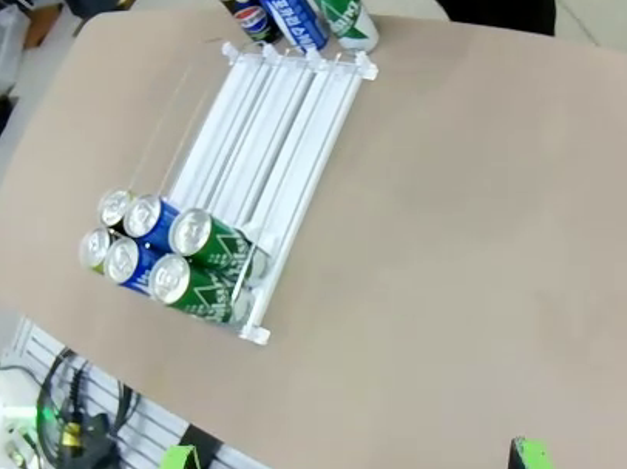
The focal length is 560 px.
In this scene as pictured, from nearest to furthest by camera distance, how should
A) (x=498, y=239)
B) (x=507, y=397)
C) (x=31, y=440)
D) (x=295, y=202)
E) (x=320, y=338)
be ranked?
(x=507, y=397)
(x=498, y=239)
(x=320, y=338)
(x=295, y=202)
(x=31, y=440)

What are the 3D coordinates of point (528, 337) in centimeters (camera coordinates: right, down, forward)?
(21.4, 10.1, 52.5)

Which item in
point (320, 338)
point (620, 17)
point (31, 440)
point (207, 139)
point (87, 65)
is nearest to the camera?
point (320, 338)

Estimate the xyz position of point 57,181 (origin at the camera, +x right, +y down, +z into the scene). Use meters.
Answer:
(-0.454, -0.099, 0.928)

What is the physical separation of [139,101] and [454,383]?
2.215ft

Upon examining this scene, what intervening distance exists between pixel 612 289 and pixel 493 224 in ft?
0.474

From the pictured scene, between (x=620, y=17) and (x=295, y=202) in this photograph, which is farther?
(x=620, y=17)

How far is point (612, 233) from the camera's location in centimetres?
52.2

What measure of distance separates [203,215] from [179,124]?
31.9cm

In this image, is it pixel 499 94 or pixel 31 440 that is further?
pixel 31 440

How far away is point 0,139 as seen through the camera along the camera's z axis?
2.739m

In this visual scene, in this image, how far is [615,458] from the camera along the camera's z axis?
1.472 ft

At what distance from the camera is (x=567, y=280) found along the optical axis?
0.527 metres

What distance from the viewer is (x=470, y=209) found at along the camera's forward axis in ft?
1.954

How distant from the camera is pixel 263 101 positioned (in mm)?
766

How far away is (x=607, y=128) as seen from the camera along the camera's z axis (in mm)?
558

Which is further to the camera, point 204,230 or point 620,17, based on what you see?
point 620,17

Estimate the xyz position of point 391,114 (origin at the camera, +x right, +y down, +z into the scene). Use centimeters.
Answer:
(9.4, -14.8, 67.8)

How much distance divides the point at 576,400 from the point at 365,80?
46.5cm

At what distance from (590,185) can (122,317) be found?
62.3 cm

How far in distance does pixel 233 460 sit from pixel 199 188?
38.9cm

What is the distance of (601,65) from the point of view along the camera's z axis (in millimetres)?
585

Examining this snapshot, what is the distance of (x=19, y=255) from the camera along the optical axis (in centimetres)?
91.5
